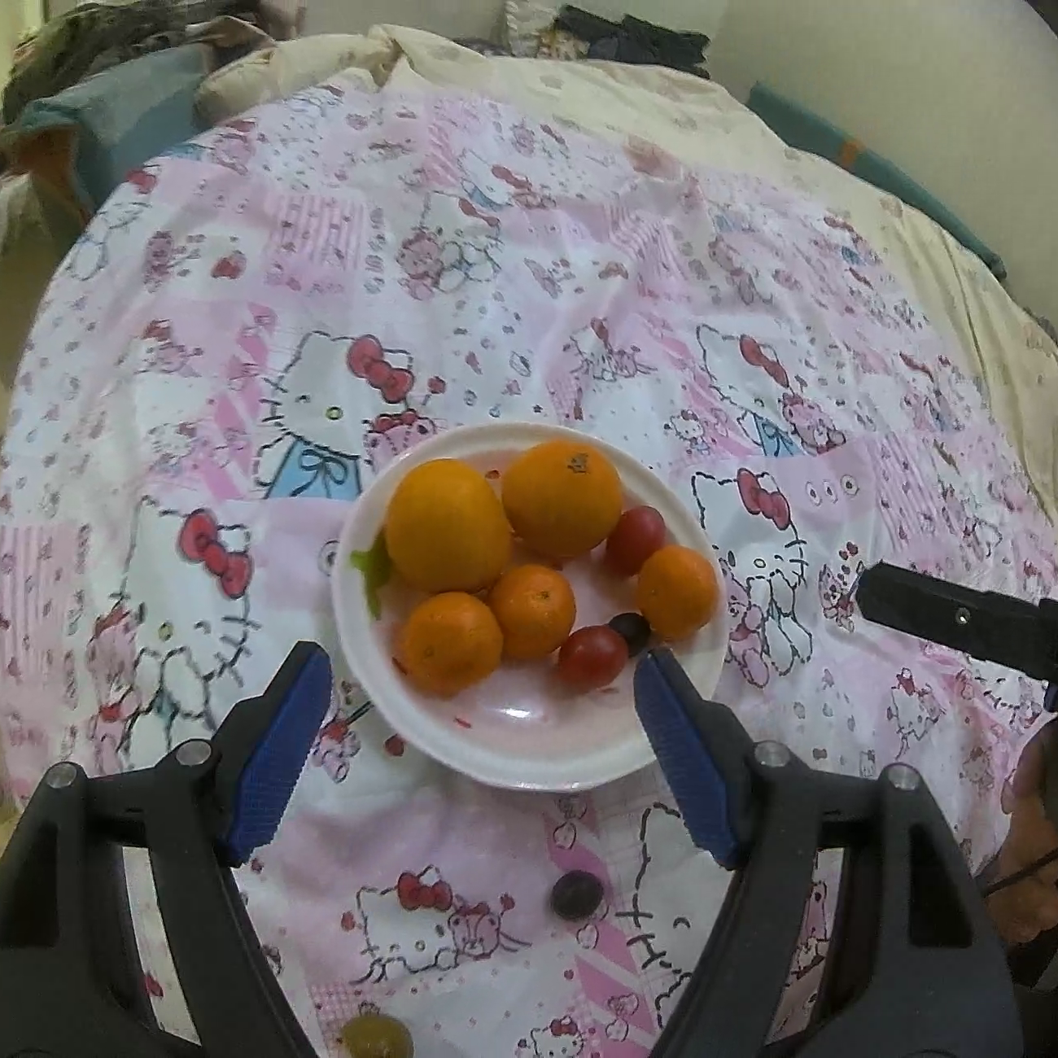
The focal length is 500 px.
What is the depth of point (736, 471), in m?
0.299
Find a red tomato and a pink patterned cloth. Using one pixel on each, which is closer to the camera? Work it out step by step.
Red tomato: pixel (638, 534), depth: about 25.4 cm
Pink patterned cloth: pixel (348, 273), depth: about 35.2 cm
Depths: 25.4 < 35.2
Closer: red tomato
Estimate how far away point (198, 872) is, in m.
0.047
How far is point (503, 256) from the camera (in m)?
0.370
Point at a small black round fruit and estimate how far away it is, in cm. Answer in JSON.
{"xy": [574, 898], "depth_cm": 17.7}
